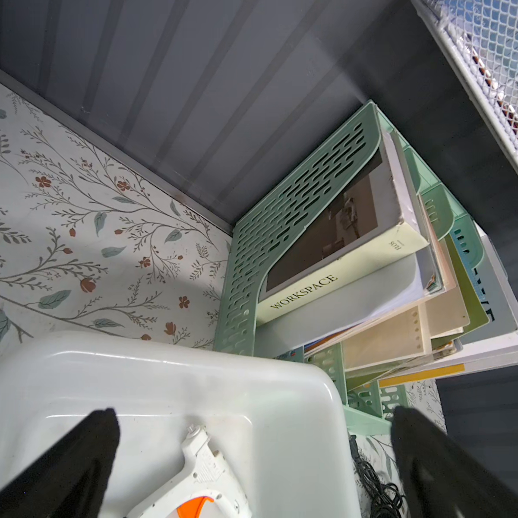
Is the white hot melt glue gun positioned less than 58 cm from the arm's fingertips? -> Yes
